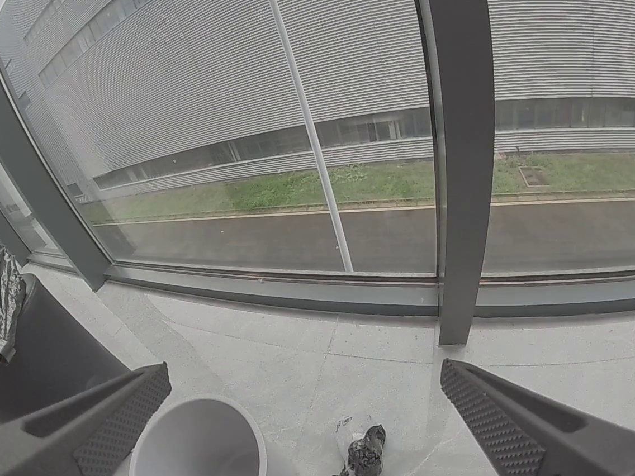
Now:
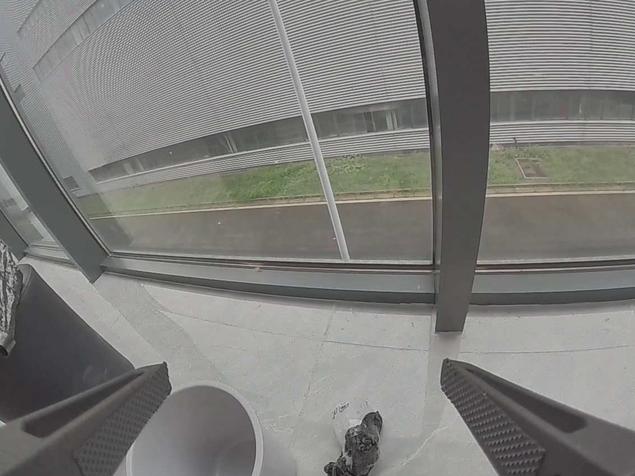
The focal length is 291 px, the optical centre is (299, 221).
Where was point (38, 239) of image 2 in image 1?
[42, 246]
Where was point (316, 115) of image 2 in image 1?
[319, 124]
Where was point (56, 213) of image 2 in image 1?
[59, 220]
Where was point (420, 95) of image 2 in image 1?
[423, 104]
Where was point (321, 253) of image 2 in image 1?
[324, 264]
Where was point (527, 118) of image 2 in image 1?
[530, 127]
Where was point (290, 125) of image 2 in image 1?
[293, 134]
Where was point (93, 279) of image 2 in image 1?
[96, 288]
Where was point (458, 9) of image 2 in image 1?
[461, 18]
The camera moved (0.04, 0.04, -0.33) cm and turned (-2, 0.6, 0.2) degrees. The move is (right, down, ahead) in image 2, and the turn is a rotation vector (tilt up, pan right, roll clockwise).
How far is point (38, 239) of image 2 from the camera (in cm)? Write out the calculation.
Match in image 1: (42, 246)
Lens distortion: too large to triangulate
Depth by eye ≈ 172.2 cm
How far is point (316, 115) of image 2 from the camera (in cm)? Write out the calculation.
Match in image 1: (319, 124)
Lens distortion: small
With the camera's turn undone = (319, 124) rotated by (2, -0.6, -0.2) degrees = (316, 113)
Shift in y = 113 - 115 = -2 px, too small to triangulate
Depth by eye ≈ 56.6 cm
